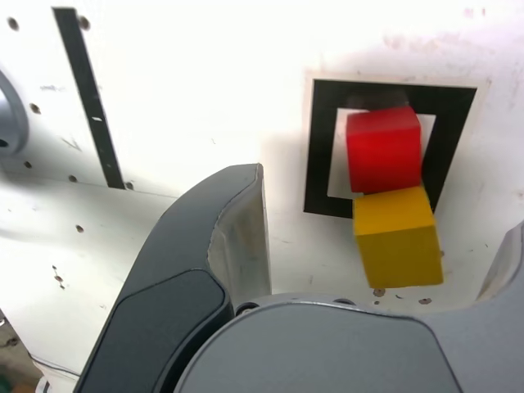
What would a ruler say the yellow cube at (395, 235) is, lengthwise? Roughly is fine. 2 in
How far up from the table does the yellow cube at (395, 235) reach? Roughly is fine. 3 in
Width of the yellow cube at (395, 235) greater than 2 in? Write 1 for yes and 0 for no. 0
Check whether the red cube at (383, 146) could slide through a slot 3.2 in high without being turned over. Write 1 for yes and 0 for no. 1
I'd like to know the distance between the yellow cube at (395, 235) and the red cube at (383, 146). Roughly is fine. 2 in
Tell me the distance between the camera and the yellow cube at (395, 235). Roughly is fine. 7 in
